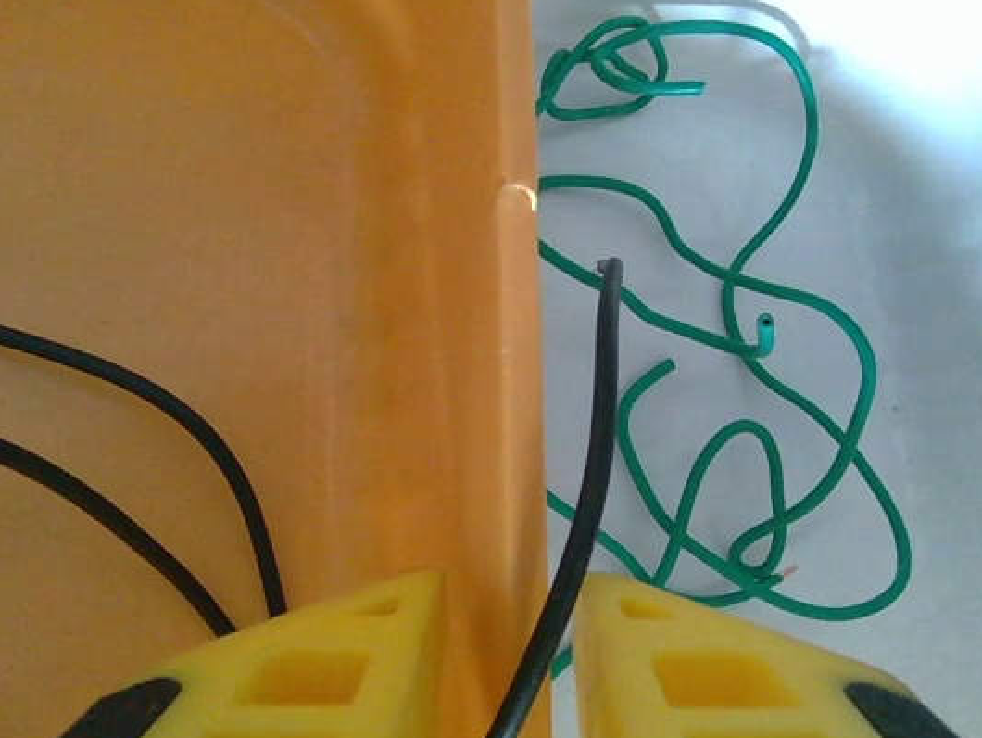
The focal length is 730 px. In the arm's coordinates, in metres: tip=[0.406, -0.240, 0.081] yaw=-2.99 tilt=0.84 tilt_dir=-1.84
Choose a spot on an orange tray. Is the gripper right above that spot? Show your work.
Orange tray: pixel (204, 169)
Spot straight below the gripper: (510, 607)
Error right in the image ≈ -0.044 m
Error up in the image ≈ 0.082 m
Image right, in the arm's axes = (cos(yaw), sin(yaw)) = (cos(-2.99), sin(-2.99)) = (-0.989, -0.151)
Image up, in the arm's axes = (-sin(yaw), cos(yaw)) = (0.151, -0.989)
Move = error right × image right + error up × image up = -0.044 × (-0.989, -0.151) + 0.082 × (0.151, -0.989) = (0.056, -0.074) m
Target = tip + move = (0.406, -0.240) + (0.056, -0.074) = (0.462, -0.314) m
Distance to move = √(0.056² + (-0.074)²) = 0.093 m
Lined up (within 0.02 m)? 0.093 ≥ 0.02, so no
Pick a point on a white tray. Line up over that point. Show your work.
White tray: pixel (962, 262)
Spot straight below the gripper: (510, 607)
Error right in the image ≈ 0.152 m
Error up in the image ≈ 0.086 m
Image right, in the arm's axes = (cos(yaw), sin(yaw)) = (cos(-2.99), sin(-2.99)) = (-0.989, -0.151)
Image up, in the arm's axes = (-sin(yaw), cos(yaw)) = (0.151, -0.989)
Move = error right × image right + error up × image up = 0.152 × (-0.989, -0.151) + 0.086 × (0.151, -0.989) = (-0.137, -0.108) m
Target = tip + move = (0.406, -0.240) + (-0.137, -0.108) = (0.269, -0.348) m
Distance to move = √((-0.137)² + (-0.108)²) = 0.174 m
Lined up before the move (within 0.02 m)? 0.174 ≥ 0.02, so no
